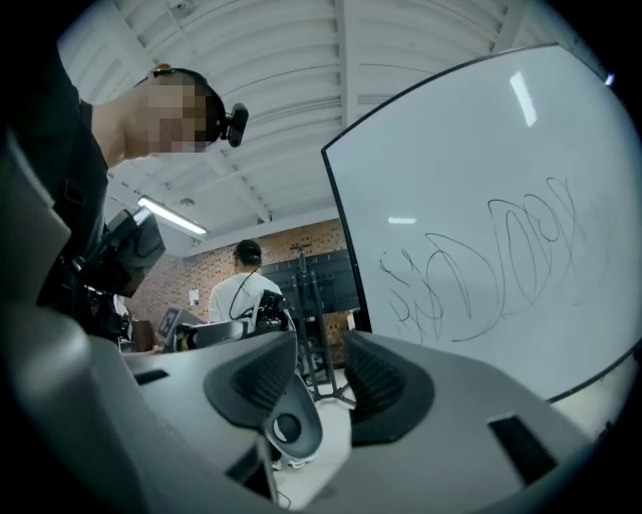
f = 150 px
Tell me the distance from the viewpoint to point (400, 289). (in metres) Number only.
Answer: 0.304
Identify the one closer to the camera: point (428, 345) or point (305, 277).
Answer: point (428, 345)
Distance of point (204, 274) from the lens? (in metres) Number only.
Answer: 2.758
What's nearer the camera in this picture, point (428, 135) or point (341, 314)?
Answer: point (428, 135)
Has point (358, 266) got more than 0.24 metres of space between it and the camera? Yes or no?
Answer: Yes.
Please determine how far apart point (400, 289) and point (358, 266) are. (in metres) Number only.
Answer: 0.118
